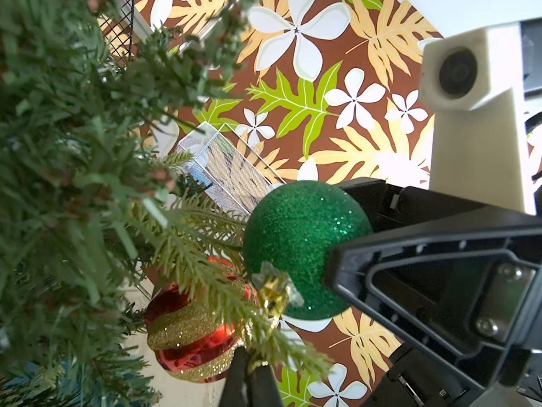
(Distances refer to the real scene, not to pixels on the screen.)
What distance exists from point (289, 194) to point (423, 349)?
73 millimetres

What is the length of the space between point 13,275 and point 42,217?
25 millimetres

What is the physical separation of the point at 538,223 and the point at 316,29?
0.780 m

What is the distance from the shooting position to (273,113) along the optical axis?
0.755 meters

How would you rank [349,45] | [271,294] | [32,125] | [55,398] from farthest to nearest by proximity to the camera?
1. [349,45]
2. [55,398]
3. [271,294]
4. [32,125]

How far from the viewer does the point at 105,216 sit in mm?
64

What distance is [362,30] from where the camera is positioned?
747 millimetres

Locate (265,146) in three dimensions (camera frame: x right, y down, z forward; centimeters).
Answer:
(-1.7, -14.2, 75.5)

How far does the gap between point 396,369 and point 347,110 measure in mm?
554

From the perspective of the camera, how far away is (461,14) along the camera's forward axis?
0.746 m

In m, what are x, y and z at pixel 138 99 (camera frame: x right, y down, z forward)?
(-0.037, -0.027, 0.076)

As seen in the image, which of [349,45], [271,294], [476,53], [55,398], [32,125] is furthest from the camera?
[349,45]

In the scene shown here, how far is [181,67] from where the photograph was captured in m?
0.071

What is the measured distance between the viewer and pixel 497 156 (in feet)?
0.453

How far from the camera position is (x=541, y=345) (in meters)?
0.116

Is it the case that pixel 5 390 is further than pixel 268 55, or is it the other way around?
pixel 268 55

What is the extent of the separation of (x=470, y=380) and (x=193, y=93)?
13.7cm

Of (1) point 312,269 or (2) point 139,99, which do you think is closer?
(2) point 139,99

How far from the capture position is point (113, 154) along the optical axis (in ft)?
0.194

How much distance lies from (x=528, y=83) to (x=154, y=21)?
0.663 metres

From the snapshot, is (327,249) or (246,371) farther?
(327,249)

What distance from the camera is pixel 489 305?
4.48 inches

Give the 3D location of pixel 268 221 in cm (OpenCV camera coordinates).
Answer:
(-0.1, 0.7, 11.0)
